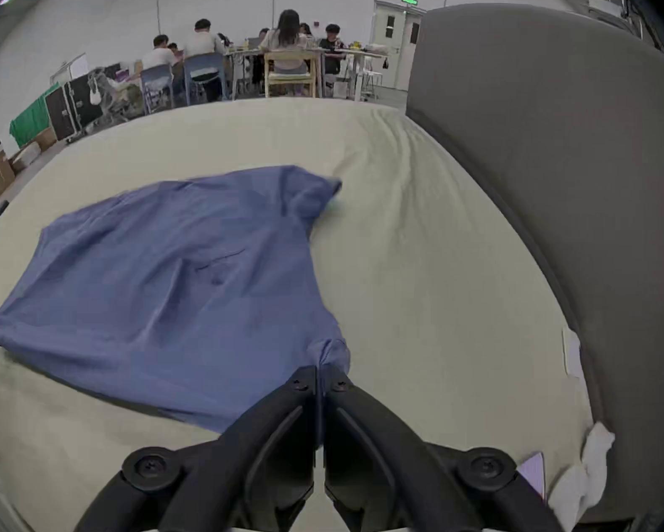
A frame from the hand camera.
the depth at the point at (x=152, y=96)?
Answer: 216.9cm.
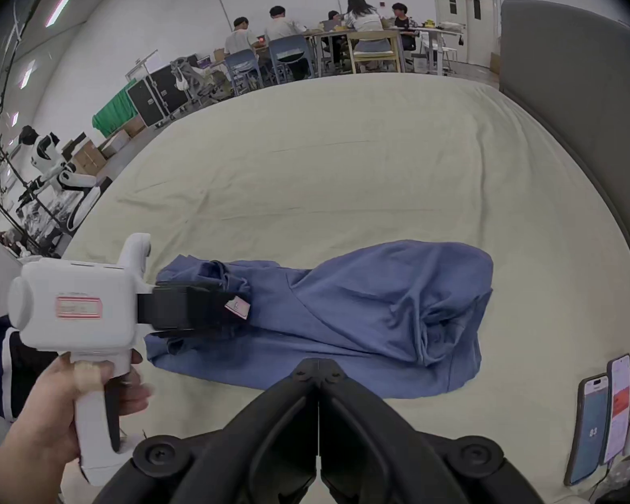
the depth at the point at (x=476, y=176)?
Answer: 33.8cm.
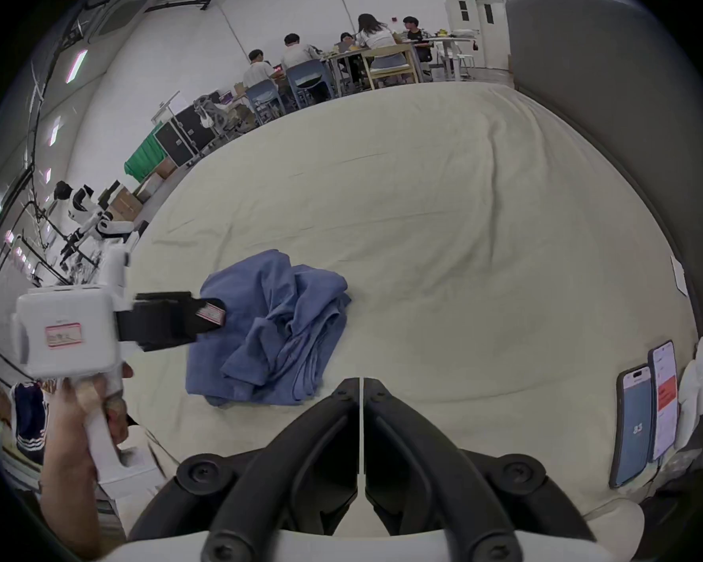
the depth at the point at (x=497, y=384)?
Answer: 17.7cm.
